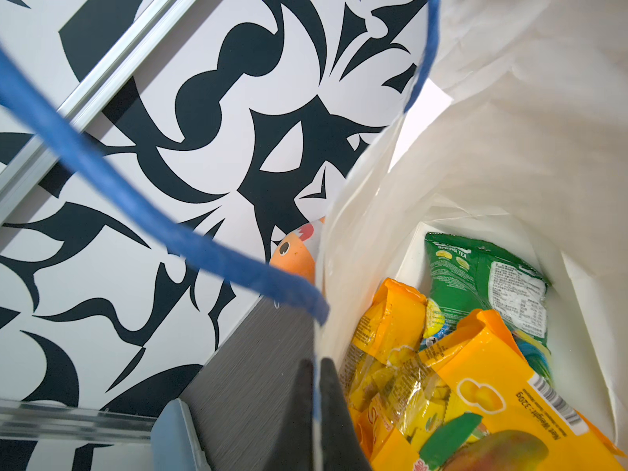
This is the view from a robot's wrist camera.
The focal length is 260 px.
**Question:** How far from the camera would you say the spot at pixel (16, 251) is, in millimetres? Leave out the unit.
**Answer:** 358

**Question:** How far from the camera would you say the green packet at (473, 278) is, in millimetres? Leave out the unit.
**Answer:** 250

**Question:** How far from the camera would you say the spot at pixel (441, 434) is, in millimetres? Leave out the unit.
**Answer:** 174

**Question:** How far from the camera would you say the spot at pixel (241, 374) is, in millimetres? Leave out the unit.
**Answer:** 488

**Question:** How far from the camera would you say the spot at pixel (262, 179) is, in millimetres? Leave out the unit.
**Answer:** 507

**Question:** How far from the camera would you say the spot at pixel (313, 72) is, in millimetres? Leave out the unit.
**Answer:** 483

